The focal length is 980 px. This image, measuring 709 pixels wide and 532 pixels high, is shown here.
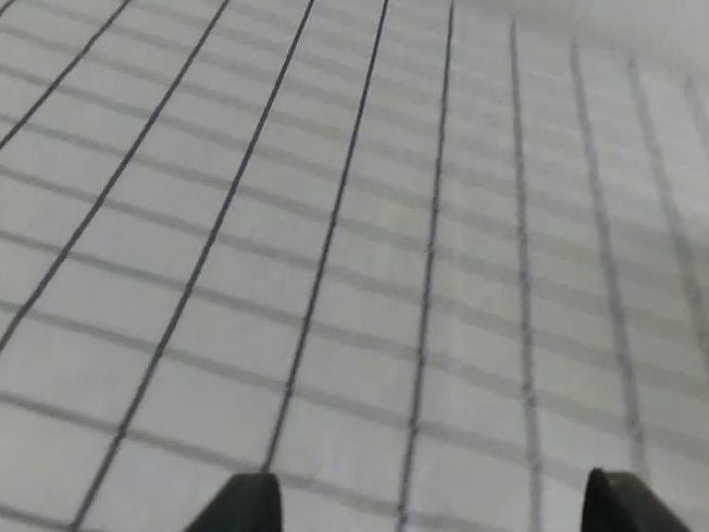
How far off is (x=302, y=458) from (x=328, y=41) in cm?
40.3

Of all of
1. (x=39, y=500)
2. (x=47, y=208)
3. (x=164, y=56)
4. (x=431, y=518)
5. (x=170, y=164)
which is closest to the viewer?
(x=39, y=500)

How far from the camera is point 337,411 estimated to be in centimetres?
37.8

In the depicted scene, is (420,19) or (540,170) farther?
(420,19)

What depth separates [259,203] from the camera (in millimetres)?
486

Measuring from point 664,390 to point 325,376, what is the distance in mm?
175

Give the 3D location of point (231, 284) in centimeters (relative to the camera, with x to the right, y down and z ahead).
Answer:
(-5.3, 0.8, 42.2)

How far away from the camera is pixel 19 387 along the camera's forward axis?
0.332 m

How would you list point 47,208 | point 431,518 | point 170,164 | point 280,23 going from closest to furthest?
1. point 431,518
2. point 47,208
3. point 170,164
4. point 280,23

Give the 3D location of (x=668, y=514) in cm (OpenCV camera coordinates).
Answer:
(3.3, 2.6, 10.1)

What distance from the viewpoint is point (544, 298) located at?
0.507 metres

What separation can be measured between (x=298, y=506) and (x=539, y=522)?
0.321ft

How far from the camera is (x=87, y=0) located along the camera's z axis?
62.1 cm

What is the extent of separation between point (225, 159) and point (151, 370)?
177 millimetres

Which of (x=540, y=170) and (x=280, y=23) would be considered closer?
(x=540, y=170)

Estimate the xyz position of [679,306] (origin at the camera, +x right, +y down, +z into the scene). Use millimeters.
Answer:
(175, 22, 523)

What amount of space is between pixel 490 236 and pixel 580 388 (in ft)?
0.406

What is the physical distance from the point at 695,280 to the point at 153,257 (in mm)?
305

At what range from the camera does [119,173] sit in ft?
1.526

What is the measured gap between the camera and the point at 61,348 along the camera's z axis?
0.355 metres

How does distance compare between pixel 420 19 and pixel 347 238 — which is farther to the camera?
pixel 420 19

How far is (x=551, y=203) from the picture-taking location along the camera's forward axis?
57.8 centimetres

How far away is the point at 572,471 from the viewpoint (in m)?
0.399
